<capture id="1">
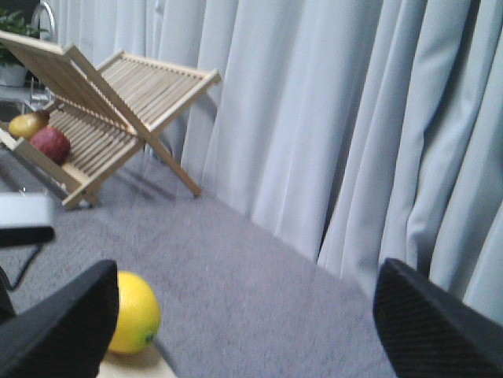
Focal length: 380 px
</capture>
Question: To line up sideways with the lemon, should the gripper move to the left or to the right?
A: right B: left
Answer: B

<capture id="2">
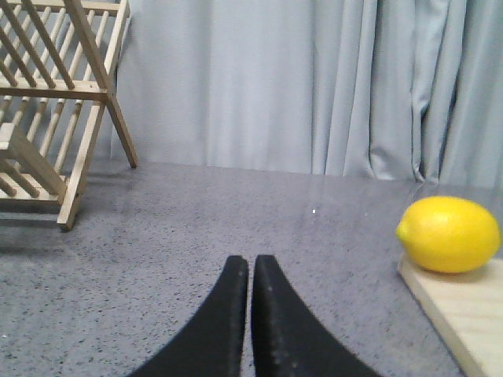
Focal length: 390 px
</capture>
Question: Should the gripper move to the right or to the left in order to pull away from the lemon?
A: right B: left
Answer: B

